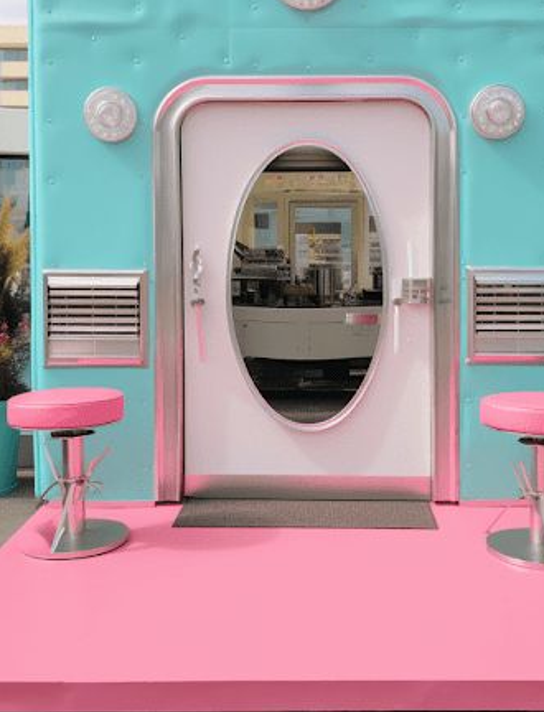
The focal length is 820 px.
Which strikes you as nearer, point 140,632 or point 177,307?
point 140,632

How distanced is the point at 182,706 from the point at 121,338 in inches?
77.3

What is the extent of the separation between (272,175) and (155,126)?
60 cm

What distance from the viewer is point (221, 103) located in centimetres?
385

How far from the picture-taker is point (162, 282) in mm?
3930

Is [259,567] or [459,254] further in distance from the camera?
[459,254]

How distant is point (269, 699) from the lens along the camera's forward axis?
2387 mm

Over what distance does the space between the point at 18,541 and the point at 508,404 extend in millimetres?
2152

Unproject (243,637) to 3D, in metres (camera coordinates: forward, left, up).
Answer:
(2.69, 0.09, -0.89)

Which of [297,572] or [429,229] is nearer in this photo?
[297,572]

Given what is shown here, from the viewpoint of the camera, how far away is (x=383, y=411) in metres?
4.01

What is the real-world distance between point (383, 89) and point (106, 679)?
2725 mm

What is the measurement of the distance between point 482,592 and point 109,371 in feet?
6.50

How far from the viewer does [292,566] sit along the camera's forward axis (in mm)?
3287

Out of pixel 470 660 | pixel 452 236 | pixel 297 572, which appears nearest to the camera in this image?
pixel 470 660

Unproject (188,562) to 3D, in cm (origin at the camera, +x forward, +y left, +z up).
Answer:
(333, 33, -82)

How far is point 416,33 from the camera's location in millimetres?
3739

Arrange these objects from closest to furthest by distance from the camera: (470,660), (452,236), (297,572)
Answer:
1. (470,660)
2. (297,572)
3. (452,236)

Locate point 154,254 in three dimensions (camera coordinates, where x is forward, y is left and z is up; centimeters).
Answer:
(392, 56, 48)

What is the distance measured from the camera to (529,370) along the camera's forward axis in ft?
12.8

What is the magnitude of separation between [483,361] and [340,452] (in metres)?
0.82

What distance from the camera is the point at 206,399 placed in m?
4.04

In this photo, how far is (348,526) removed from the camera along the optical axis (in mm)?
3724
